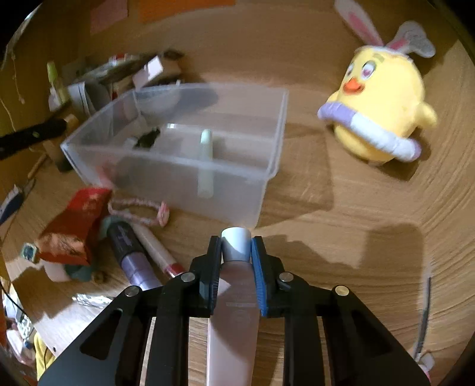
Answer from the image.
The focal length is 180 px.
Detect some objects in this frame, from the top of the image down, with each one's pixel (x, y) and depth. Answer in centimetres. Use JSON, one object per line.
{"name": "clear plastic box", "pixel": [212, 150], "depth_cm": 21.9}
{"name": "pink hair tie", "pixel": [115, 207], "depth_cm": 18.4}
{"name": "pink lip gloss tube", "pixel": [156, 251], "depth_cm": 13.6}
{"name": "purple tube", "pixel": [136, 266], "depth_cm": 11.5}
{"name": "pink lip gloss tube", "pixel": [233, 327], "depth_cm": 7.5}

